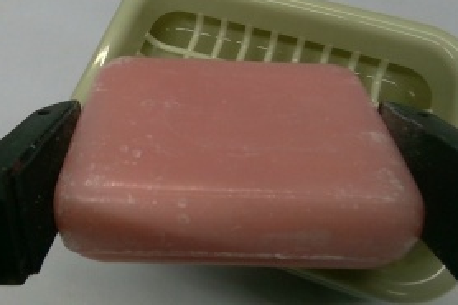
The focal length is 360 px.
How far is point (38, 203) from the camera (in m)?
0.071
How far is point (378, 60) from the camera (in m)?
0.125
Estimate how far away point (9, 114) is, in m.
0.153
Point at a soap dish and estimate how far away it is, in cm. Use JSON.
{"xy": [191, 15], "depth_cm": 13.8}
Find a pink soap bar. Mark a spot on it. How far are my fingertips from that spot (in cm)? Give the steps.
Where the fingertips would meet: at (225, 134), depth ≈ 11.2 cm
Pink soap bar: at (234, 167), depth ≈ 7.1 cm
Forward = object depth - fingertip depth = 7.1 - 11.2 = -4.1 cm
Right of the fingertips ≈ -0.1 cm
Down from the fingertips ≈ 0.3 cm
Total distance = √(forward² + right² + down²) = √((-4.1)² + (-0.1)² + 0.3²) = 4.1 cm
